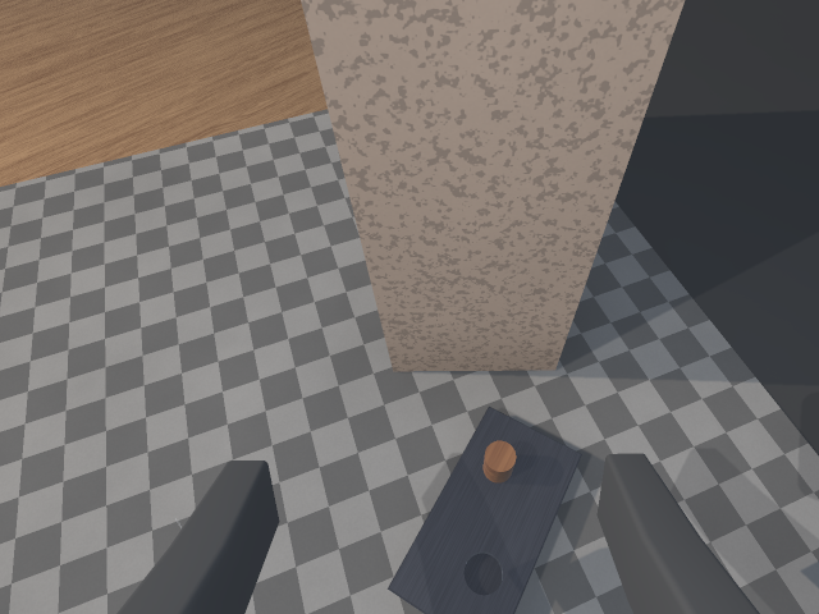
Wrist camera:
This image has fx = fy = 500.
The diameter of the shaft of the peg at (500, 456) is 1.0 centimeters.
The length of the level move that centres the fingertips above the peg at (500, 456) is 2.8 centimeters.
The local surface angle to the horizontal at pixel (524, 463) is 0°.
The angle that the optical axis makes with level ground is 56°.
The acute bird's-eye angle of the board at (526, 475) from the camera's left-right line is 58°.
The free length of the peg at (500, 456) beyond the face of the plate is 1.4 centimeters.
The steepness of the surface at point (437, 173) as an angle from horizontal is 90°.
